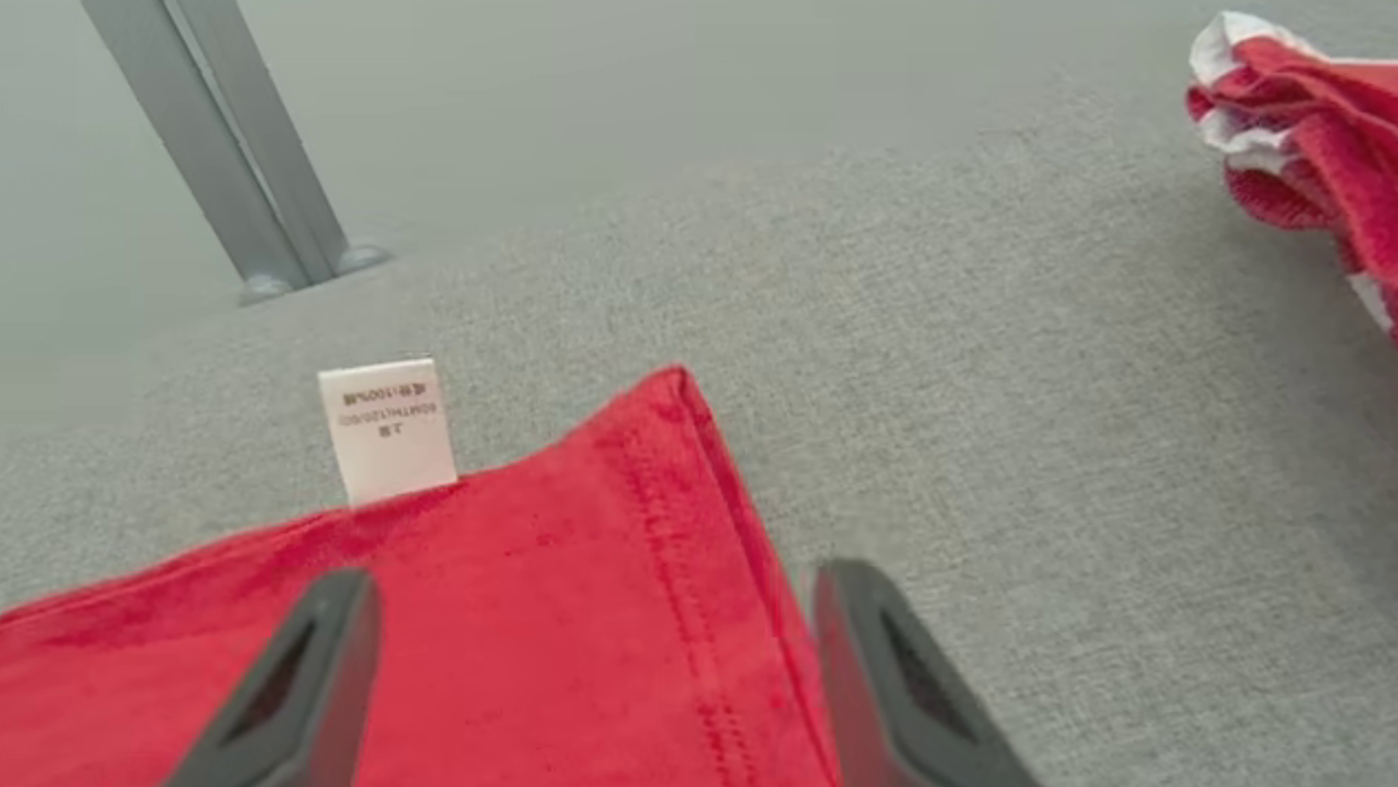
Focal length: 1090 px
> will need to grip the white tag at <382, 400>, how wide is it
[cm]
2.7 centimetres.
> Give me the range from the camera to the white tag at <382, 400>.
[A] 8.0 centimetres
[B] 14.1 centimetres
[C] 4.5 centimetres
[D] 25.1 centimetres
[D] 25.1 centimetres
